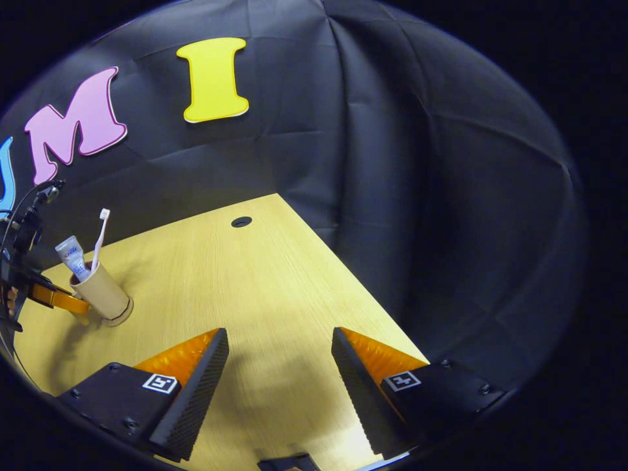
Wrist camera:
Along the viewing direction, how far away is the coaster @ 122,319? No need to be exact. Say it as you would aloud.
two hundred twenty-two millimetres
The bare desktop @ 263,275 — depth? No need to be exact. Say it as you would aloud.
three hundred thirty millimetres
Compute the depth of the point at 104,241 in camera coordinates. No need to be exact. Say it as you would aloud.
four hundred thirty-one millimetres
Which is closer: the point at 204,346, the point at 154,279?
the point at 204,346
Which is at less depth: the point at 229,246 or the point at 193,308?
the point at 193,308
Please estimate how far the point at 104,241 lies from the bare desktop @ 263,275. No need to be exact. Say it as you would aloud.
six hundred four millimetres
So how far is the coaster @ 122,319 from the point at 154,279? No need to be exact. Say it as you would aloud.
one hundred twenty-three millimetres
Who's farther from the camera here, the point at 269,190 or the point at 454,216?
the point at 269,190
